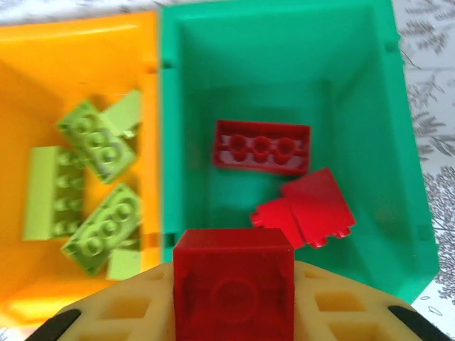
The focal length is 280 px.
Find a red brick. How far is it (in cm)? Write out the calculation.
Position in the image: (233, 284)
Endpoints: (173, 284), (293, 284)
Size in the image = 293 - 173 = 120 px
Physical size ≈ 3.1 cm
Depth = focal length · physical size / size in the image = 280 · 3.1 / 120 = 7.2 cm
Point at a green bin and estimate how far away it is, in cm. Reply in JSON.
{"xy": [274, 42], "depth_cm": 16.6}
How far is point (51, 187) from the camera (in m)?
0.19
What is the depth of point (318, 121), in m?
0.21
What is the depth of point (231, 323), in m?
0.07
